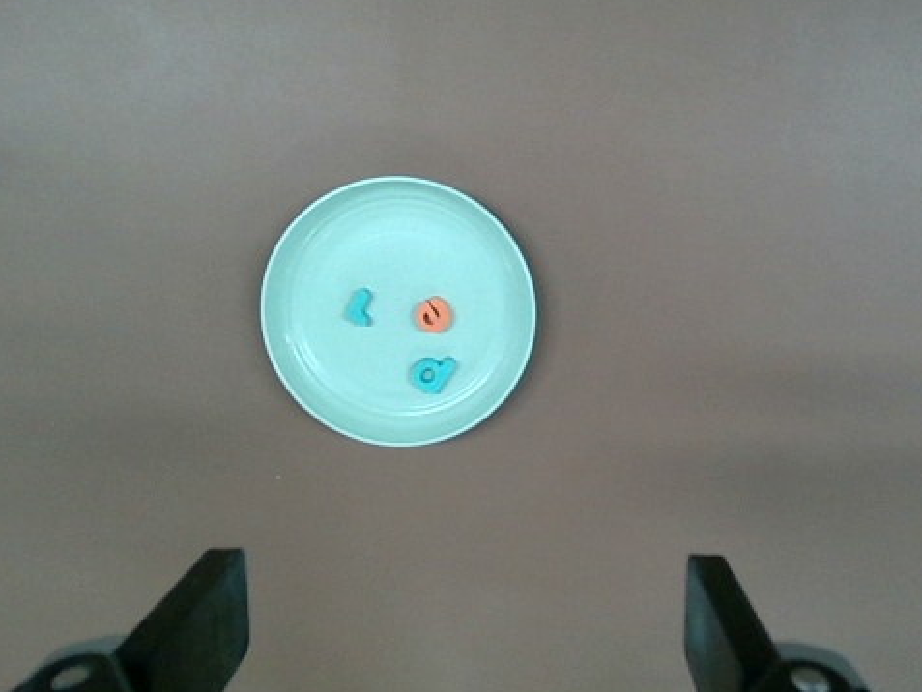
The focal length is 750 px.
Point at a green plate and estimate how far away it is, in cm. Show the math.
Location: (360, 354)
Endpoints: (301, 214), (495, 408)
Span in the image = sqrt((495 - 301)^2 + (408 - 214)^2) = 274 px
Actual span ≈ 19.8 cm
Distance = focal length * actual span / span in the image = 750 * 19.8 / 274 = 54.2 cm
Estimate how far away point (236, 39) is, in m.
0.53
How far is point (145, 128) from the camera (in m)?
0.54
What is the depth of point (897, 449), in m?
0.58
